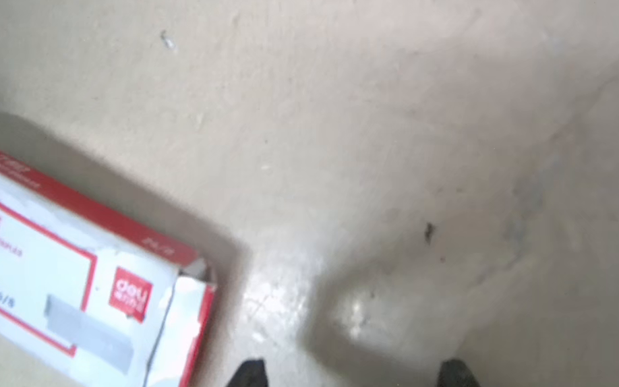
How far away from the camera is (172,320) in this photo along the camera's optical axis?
0.371 ft

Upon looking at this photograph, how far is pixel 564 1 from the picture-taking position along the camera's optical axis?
7.8 cm

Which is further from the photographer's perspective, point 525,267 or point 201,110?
point 201,110

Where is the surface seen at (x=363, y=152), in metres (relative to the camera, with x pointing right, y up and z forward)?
(0.012, 0.009, 0.099)

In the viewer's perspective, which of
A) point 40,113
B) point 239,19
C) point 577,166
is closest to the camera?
point 577,166

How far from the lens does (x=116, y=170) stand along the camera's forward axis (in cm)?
12.6

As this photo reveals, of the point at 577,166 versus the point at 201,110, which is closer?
the point at 577,166

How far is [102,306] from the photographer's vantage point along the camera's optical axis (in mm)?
119

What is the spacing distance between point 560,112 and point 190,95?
0.083 metres

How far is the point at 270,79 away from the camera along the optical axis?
104 millimetres

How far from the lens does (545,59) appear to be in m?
0.081

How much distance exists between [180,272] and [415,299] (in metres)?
0.053

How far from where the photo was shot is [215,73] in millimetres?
109

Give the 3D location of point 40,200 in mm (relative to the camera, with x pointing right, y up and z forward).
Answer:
(-66, -1, 122)

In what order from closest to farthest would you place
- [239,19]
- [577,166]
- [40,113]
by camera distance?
[577,166]
[239,19]
[40,113]

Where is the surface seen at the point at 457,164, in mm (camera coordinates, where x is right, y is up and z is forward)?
(31, 6, 92)

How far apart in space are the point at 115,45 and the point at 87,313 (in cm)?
6.3

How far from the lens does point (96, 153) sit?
0.419 ft

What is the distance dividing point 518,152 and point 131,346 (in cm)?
9.8

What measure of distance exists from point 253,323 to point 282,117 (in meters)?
0.048

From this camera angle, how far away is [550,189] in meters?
0.086

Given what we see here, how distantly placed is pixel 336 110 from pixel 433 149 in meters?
0.022

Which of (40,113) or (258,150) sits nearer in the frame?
(258,150)
